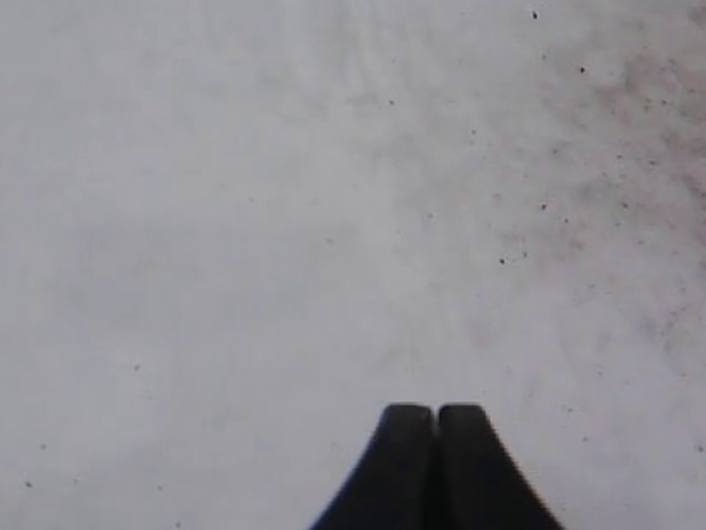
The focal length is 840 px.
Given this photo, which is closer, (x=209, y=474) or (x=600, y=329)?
(x=209, y=474)

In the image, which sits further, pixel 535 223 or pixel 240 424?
pixel 535 223

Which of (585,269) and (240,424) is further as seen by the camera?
(585,269)

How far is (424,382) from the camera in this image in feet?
0.726

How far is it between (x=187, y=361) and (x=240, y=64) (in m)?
0.112

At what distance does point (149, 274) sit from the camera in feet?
0.751

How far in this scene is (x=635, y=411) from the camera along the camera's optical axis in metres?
0.225

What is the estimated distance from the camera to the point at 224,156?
25.7cm

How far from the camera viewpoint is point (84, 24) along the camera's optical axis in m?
0.281

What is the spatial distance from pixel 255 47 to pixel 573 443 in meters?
0.166

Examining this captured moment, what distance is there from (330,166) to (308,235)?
2.8 cm

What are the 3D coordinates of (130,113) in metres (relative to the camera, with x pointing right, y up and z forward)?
(-0.067, 0.046, 0.261)

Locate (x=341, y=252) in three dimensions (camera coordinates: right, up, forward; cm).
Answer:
(-0.3, 0.4, 24.2)

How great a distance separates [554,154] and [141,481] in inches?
6.50

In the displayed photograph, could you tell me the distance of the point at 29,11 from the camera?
281mm

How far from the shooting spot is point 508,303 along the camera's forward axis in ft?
0.787

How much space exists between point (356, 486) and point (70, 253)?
6.21 inches

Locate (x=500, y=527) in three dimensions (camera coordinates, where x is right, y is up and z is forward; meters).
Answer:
(0.014, -0.026, 0.083)

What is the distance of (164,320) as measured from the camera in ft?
0.726

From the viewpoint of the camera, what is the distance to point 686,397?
0.230 metres

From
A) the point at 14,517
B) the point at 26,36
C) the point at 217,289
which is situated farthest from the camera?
the point at 26,36

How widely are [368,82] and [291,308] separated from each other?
0.096 metres

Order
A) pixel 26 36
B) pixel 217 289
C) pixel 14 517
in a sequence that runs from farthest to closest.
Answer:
1. pixel 26 36
2. pixel 217 289
3. pixel 14 517
